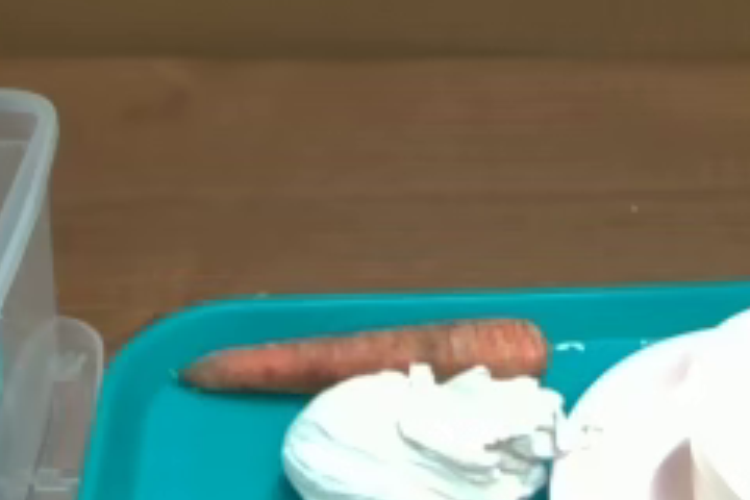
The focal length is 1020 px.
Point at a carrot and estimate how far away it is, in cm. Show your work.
Location: (289, 367)
Opposite edges: (185, 371), (544, 345)
Size in the image = sqrt((544 - 185)^2 + (371 - 345)^2) = 360 px
Real size ≈ 12.4 cm
Depth = focal length * real size / size in the image = 1020 * 12.4 / 360 = 35.1 cm
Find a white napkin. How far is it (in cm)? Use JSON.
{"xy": [420, 457], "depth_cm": 28.7}
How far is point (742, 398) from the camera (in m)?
0.29
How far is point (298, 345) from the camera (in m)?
0.35
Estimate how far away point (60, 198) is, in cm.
46.5
